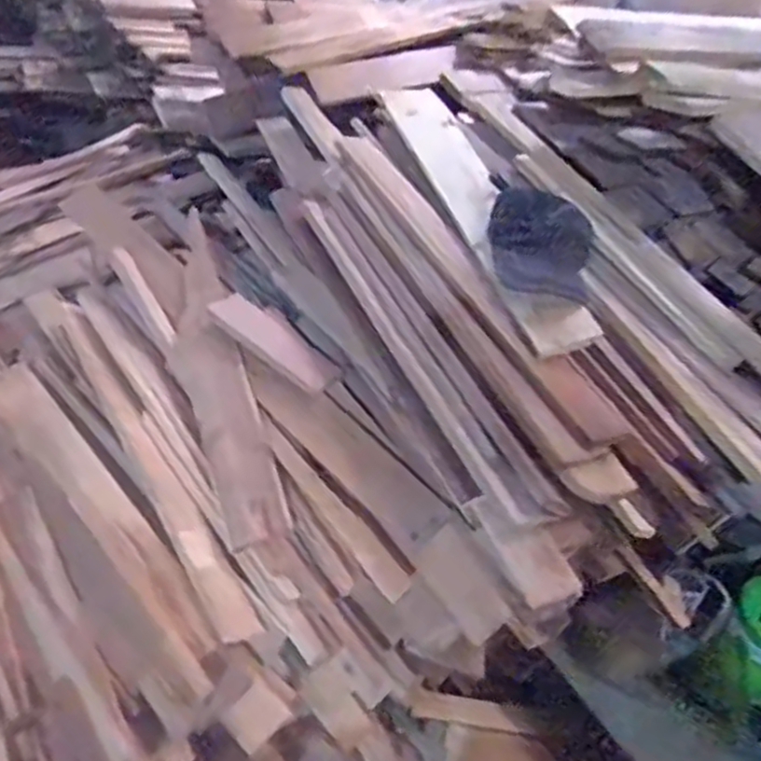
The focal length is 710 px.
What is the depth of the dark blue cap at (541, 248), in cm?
115.8
